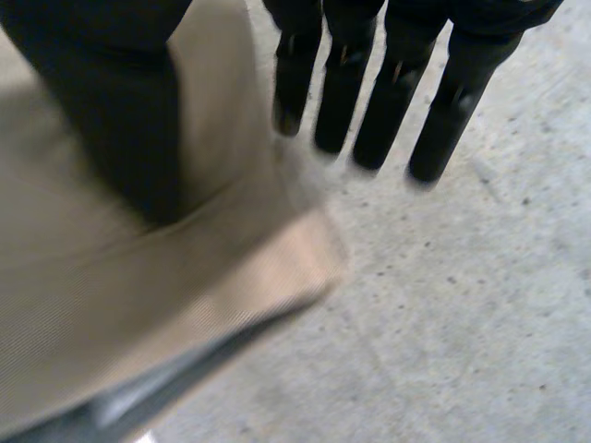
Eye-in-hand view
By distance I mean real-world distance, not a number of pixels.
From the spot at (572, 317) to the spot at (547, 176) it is 0.194 metres.
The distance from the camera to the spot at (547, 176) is 0.504 metres.
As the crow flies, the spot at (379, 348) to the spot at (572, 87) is 0.462 metres.
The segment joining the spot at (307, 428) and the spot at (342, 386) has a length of 0.070 metres.
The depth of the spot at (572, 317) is 0.483 metres.
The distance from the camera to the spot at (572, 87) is 0.517 metres.
